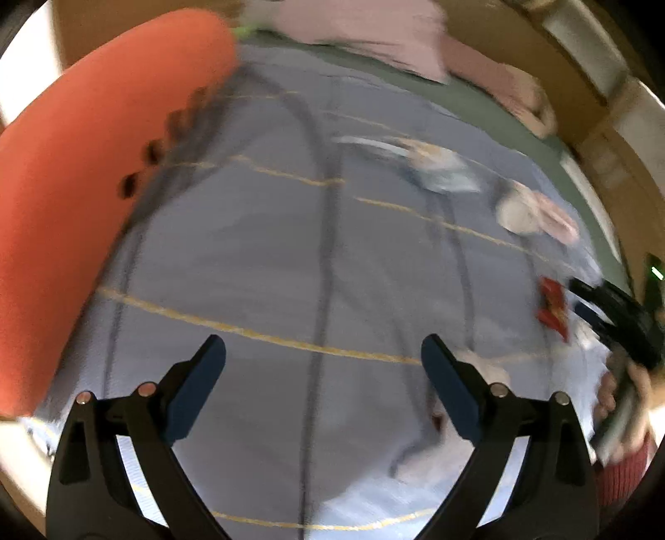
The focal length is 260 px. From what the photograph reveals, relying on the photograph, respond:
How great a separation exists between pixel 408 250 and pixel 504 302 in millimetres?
144

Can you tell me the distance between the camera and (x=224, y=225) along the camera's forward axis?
20.5 cm

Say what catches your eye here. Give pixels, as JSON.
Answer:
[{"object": "long orange carrot plush", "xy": [83, 200]}, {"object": "white tissue", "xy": [481, 366]}]

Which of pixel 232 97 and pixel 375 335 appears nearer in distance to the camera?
pixel 375 335

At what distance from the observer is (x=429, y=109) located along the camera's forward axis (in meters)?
0.392

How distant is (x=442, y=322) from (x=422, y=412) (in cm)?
8.5

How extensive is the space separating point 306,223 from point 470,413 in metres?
0.194

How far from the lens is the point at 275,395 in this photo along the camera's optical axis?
16.4cm

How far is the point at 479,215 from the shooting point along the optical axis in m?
0.292

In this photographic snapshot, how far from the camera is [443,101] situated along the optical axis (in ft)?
1.457

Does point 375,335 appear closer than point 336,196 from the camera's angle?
Yes

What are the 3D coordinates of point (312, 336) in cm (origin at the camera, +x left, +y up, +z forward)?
(0.7, -5.2, 18.7)

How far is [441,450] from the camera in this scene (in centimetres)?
16.5

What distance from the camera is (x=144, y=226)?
0.604ft

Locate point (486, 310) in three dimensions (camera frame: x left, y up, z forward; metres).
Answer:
(-0.177, -0.046, 0.233)

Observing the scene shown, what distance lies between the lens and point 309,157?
258 millimetres

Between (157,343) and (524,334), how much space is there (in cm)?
38.2

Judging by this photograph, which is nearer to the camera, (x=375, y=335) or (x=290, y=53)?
(x=375, y=335)
